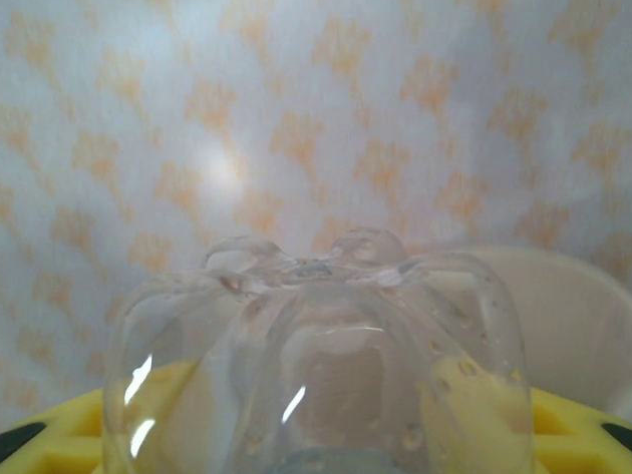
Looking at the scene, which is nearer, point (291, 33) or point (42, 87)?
point (291, 33)

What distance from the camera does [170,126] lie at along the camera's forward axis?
412 millimetres

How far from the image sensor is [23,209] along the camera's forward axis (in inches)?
17.93

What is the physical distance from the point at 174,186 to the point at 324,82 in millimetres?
198

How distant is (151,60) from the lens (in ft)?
1.280

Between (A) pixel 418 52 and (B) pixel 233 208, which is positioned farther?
(B) pixel 233 208

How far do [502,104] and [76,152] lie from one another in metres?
0.451

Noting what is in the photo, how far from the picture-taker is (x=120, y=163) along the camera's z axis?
42.9 cm

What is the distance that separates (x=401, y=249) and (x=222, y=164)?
0.219m

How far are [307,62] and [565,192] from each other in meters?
0.301

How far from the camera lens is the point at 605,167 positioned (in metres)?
0.397

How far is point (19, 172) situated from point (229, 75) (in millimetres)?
267

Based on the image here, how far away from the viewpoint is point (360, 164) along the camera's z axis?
41.3 cm

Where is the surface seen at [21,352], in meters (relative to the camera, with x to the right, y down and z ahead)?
(-0.395, 0.155, 0.527)

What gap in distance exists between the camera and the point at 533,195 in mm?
412

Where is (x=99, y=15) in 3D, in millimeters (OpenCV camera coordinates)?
(-211, -216, 379)

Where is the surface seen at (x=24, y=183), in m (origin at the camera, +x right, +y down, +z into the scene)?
(-0.332, -0.060, 0.445)

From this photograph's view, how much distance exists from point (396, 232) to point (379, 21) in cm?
21.3

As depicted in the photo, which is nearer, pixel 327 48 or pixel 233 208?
pixel 327 48

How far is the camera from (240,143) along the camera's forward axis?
413mm

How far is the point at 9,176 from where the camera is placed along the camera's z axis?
443 mm
